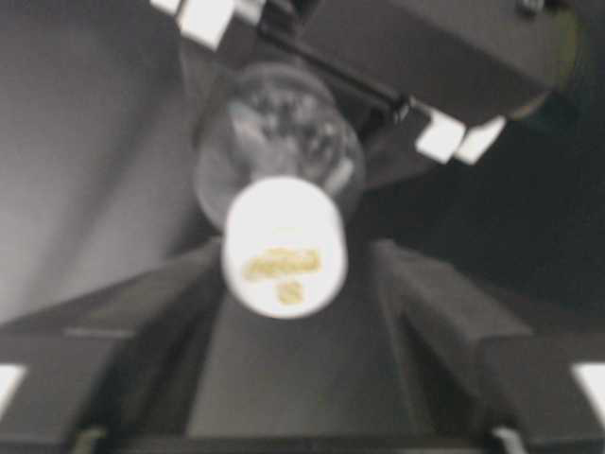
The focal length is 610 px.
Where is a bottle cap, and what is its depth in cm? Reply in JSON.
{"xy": [284, 246], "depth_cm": 15.6}
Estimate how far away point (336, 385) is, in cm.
40.2
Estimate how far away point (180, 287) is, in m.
0.114
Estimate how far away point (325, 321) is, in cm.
38.6
